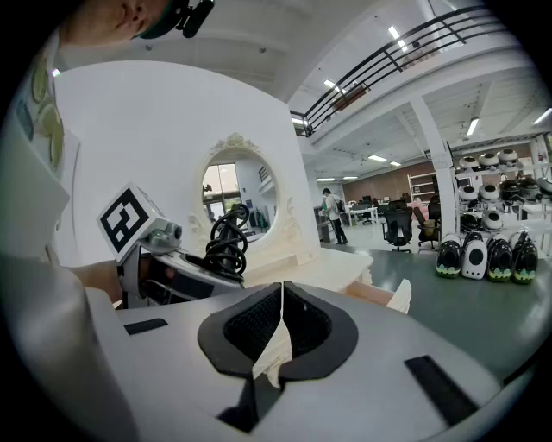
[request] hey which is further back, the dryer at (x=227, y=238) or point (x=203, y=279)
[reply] The farther one is the dryer at (x=227, y=238).
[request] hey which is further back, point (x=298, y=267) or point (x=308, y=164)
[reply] The farther one is point (x=308, y=164).
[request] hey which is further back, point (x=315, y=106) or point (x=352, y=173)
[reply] The farther one is point (x=352, y=173).
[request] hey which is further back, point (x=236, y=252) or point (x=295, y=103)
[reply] The farther one is point (x=295, y=103).
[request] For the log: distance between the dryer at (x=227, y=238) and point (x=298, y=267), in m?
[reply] About 0.61 meters apart.
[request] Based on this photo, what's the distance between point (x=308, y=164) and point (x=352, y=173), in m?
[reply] roughly 2.22 meters
